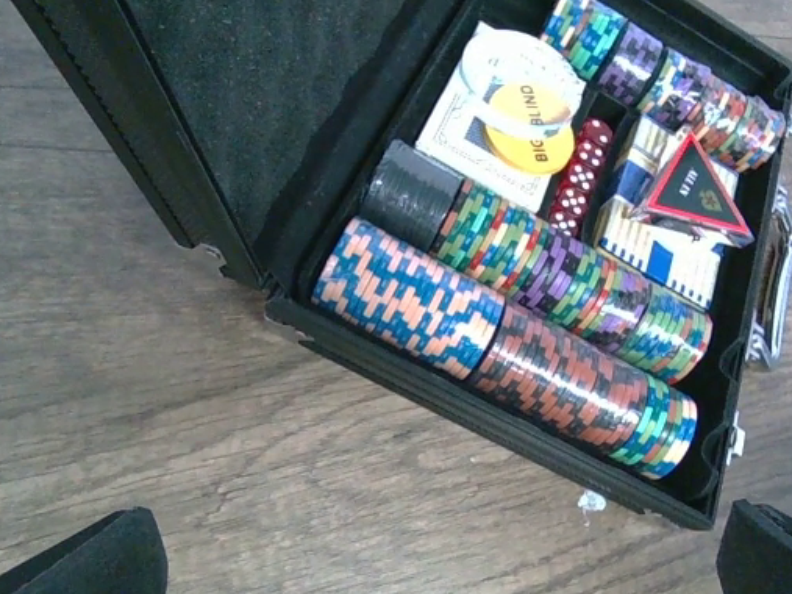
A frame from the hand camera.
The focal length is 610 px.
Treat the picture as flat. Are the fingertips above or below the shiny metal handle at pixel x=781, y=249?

below

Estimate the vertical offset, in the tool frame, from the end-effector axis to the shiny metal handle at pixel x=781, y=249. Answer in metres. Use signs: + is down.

0.041

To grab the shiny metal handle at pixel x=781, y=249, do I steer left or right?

right

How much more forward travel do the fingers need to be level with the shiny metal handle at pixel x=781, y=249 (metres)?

0.273

